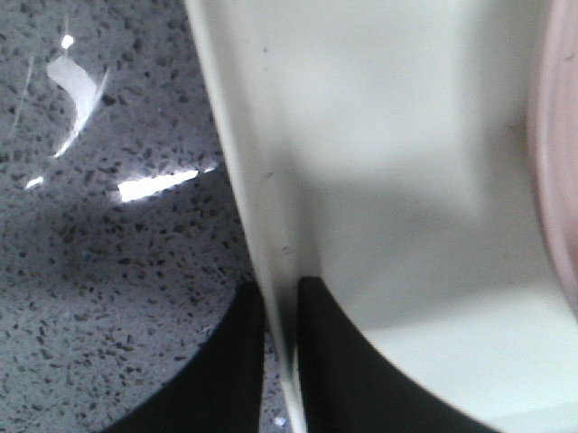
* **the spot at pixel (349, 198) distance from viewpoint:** 11.8 centimetres
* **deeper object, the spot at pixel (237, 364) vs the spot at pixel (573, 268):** the spot at pixel (573, 268)
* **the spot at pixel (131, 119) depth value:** 11.1 centimetres
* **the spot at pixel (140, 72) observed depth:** 10.7 centimetres
